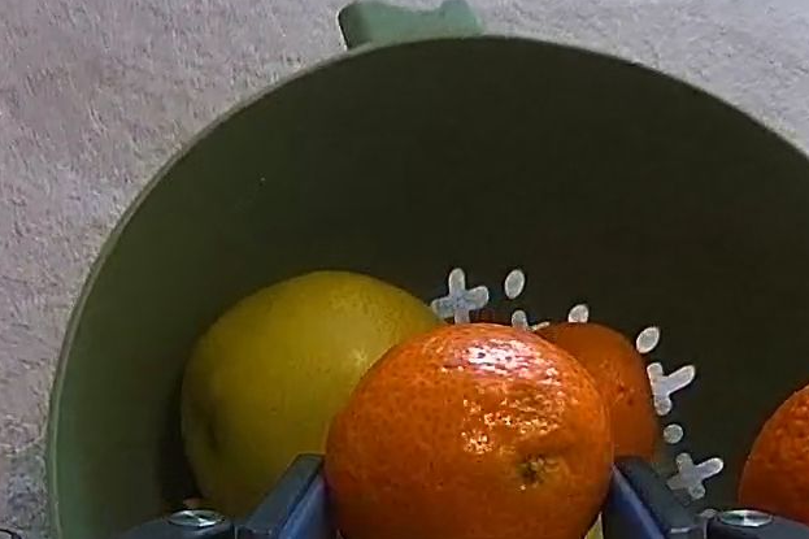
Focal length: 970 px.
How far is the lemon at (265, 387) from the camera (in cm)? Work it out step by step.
Actual size ≈ 5.6 cm
Endpoints: (192, 469), (367, 276)
Apparent size = √((367 - 192)² + (469 - 276)²) = 261 px
Depth = focal length · actual size / apparent size = 970 · 5.6 / 261 = 20.8 cm
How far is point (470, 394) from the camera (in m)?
0.13
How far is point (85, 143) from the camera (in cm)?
26.4
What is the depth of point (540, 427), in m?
0.13
